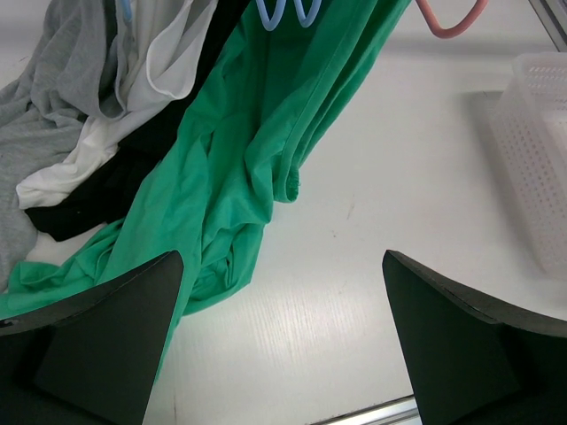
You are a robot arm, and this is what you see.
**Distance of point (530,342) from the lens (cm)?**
It's 6.1 cm away.

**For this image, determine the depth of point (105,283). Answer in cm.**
Roughly 10.5 cm from the viewpoint.

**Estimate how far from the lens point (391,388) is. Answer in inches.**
Its depth is about 15.6 in.

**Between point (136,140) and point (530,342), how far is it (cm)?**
About 35.6 cm, straight-line.

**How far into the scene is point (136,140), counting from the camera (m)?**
0.345 m from the camera.

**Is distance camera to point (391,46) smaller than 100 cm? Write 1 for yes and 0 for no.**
1

